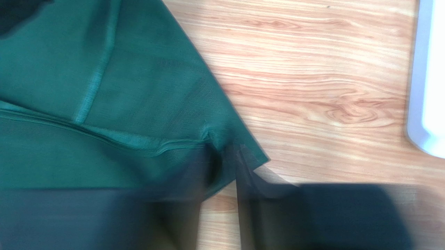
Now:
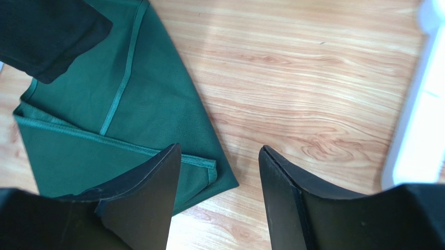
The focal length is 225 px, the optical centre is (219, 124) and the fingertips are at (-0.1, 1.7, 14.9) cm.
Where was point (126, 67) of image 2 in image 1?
[107, 38]
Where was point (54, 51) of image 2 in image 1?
out of view
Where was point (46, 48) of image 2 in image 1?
out of view
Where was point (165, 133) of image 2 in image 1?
[167, 112]
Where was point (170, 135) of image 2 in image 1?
[175, 113]
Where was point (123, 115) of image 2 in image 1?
[108, 95]
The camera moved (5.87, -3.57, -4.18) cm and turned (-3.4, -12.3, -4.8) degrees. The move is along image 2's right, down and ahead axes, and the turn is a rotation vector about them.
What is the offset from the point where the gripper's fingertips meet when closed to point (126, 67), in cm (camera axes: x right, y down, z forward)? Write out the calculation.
Same point in image 1: (107, 38)
Lens distortion: small
Without the rotation = (107, 38) rotated by (3.4, 12.3, 4.8) degrees = (168, 23)
Parallax in y = 23 - 67 = -44 px
Pixels from centre = 23 - 124 = -101 px
Depth = (focal length * move down - pixels from centre * move ahead) / parallax = (225 * (-3.57) - (-101) * (-4.18)) / (-44) = (-803.25 - 422.18) / (-44) = -1225.43 / (-44) = 27.9 cm
Right of the camera = (x - centre x) * depth / focal length = (126 - 219) * 27.9 / 225 = -11.5 cm
Down from the camera = (y - centre y) * depth / focal length = (67 - 124) * 27.9 / 225 = -7.1 cm
From the fingertips = (right, down, depth) - fingertips = (-11.5, -7.1, 27.9) - (-0.1, 1.7, 14.9) = (-11.4, -8.8, 13.0) cm
Would the fingertips close on that exact spot? no
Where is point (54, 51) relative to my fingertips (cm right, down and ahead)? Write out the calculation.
Same point in image 1: out of view, so can't triangulate
Depth ≈ 16.6 cm
Right of the camera ≈ -12.4 cm
Down from the camera ≈ -5.4 cm
From the fingertips = (right, down, depth) - fingertips = (-12.4, -5.4, 16.6) - (-0.1, 1.7, 14.9) = (-12.3, -7.1, 1.7) cm
Would the fingertips close on that exact spot? no
